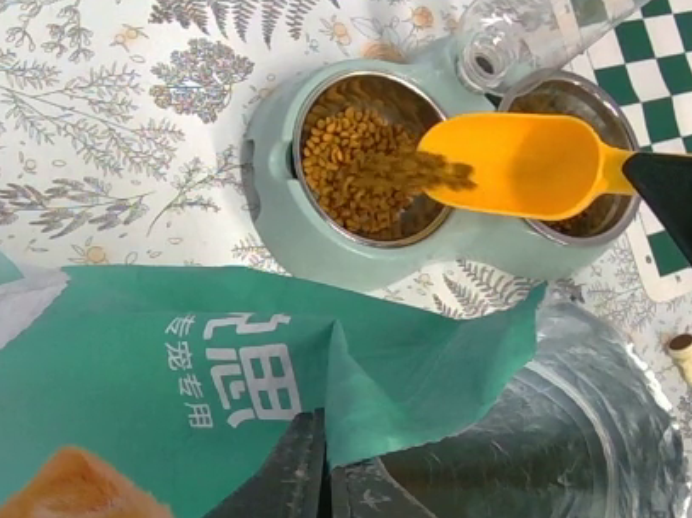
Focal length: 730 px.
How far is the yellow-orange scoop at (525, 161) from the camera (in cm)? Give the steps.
Physical span ≈ 6.0 cm
Edges: (523, 217), (528, 113)
Span in the image = √((528 - 523)² + (217 - 113)²) = 104 px
Distance = focal length × physical span / span in the image = 730 × 6.0 / 104 = 42.1 cm
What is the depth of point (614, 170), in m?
0.394
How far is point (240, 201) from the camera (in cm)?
49.4
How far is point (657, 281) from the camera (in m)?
0.616
